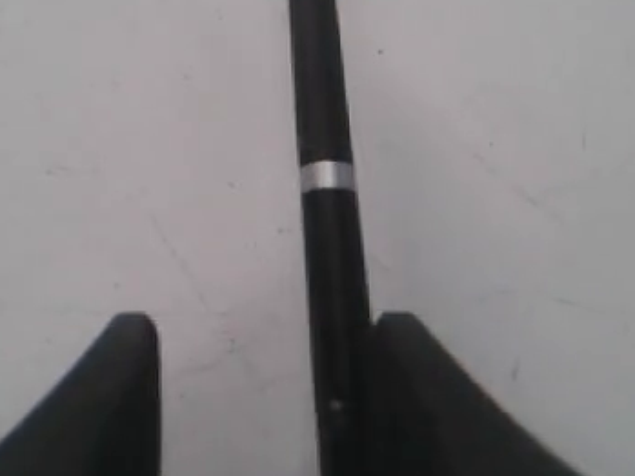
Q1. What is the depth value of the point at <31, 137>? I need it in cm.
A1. 15.9 cm

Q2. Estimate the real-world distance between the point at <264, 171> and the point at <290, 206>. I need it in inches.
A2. 0.3 in

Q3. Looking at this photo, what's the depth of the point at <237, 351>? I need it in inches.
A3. 6.6 in

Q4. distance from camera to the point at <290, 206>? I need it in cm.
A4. 17.9 cm

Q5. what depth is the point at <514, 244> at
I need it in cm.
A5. 20.1 cm

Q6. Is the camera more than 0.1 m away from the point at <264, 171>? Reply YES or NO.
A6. YES

